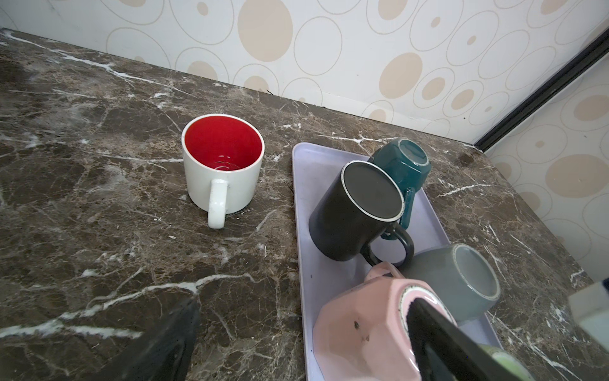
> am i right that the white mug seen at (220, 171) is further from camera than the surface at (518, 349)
No.
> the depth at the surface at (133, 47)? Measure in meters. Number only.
0.396
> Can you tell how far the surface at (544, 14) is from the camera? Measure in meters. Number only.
0.457
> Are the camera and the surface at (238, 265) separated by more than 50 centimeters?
No.
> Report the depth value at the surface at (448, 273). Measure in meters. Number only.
0.204
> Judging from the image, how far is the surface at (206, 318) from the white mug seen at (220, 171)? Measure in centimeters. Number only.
13.1
